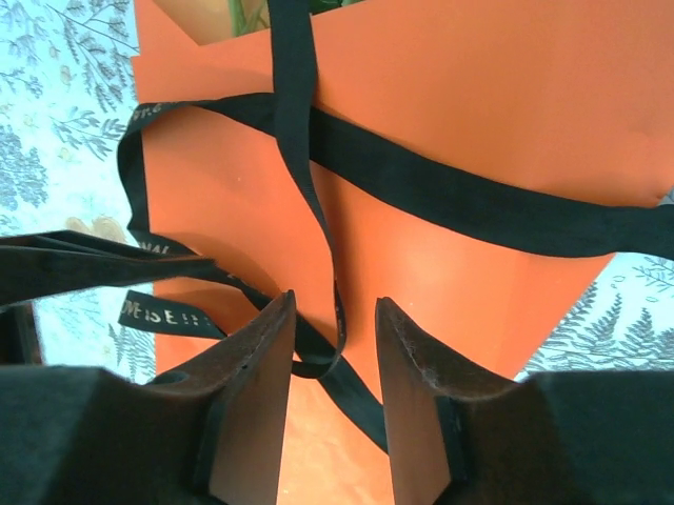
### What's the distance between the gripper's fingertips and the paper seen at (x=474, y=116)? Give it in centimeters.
8.7

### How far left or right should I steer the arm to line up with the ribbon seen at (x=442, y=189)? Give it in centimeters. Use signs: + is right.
4.4

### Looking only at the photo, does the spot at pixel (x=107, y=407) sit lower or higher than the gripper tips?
lower

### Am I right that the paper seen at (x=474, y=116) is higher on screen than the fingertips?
yes

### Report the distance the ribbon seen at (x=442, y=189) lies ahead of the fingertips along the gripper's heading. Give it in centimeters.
4.7

